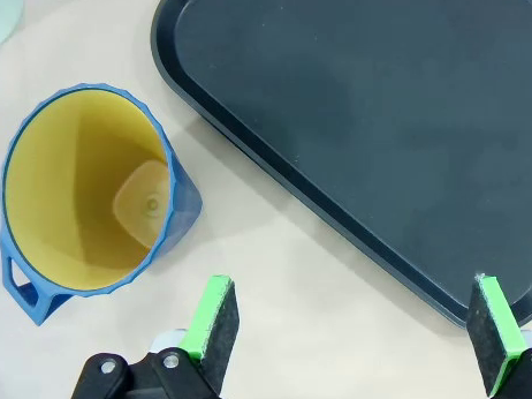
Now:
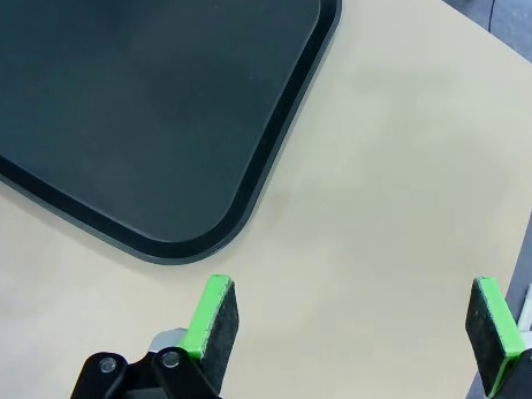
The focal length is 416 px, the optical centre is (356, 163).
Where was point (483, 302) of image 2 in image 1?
on the gripper
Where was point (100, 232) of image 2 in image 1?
[422, 291]
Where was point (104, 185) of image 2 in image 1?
[426, 242]
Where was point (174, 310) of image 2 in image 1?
[453, 373]
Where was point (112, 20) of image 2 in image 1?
[453, 73]
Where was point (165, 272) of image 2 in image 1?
[458, 336]
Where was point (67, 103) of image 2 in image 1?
[400, 145]
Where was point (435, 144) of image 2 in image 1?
out of view
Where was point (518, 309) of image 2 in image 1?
out of view
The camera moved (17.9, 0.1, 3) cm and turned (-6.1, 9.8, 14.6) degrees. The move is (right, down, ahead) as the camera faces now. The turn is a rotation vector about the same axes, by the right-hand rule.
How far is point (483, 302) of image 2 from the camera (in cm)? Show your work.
In image 1: it moves with the camera, so can't triangulate
Depth by eye: about 11.5 cm
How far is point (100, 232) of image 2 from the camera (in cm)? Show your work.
In image 1: (422, 291)
Lens distortion: too large to triangulate
Depth by eye: about 23.2 cm
